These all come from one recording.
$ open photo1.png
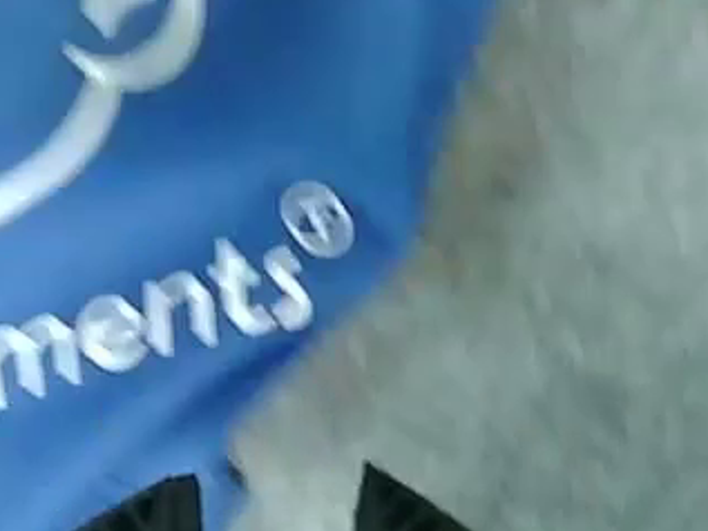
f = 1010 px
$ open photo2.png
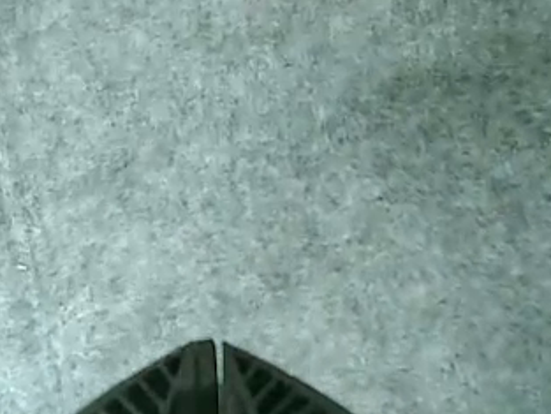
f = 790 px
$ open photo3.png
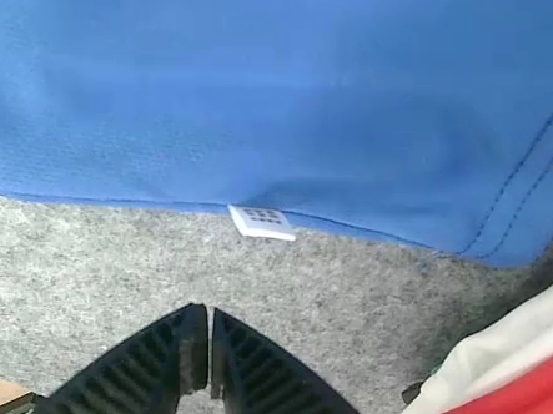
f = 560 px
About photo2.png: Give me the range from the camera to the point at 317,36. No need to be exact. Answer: around 249 millimeters
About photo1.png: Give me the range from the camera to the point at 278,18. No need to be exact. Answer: around 204 millimeters
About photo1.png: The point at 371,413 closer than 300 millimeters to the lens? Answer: yes
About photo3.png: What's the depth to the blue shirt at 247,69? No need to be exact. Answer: around 132 millimeters
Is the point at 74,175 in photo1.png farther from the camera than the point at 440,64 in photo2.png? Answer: no
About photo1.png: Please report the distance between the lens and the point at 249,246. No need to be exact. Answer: around 208 millimeters
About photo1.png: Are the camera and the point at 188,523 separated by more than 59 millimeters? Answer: yes
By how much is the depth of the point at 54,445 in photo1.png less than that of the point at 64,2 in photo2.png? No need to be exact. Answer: 45 millimeters
